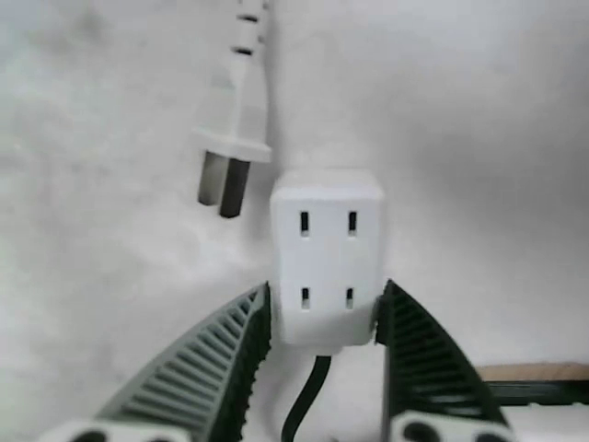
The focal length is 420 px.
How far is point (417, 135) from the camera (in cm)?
10.6
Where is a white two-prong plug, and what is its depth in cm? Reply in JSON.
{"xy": [235, 138], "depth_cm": 10.6}
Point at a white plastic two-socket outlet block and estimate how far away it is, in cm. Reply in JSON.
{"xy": [328, 239], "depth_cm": 10.4}
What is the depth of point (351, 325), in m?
0.115
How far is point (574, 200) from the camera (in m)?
0.114
